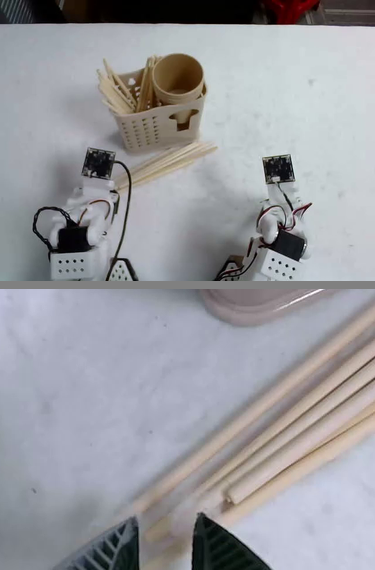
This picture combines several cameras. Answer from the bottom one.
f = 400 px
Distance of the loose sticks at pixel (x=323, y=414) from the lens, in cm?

15.2 cm

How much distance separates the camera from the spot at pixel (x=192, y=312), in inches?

6.6 in

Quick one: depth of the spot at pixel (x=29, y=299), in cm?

17.6 cm

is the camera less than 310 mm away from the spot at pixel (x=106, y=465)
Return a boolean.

True

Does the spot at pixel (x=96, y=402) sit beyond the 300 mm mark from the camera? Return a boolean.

False

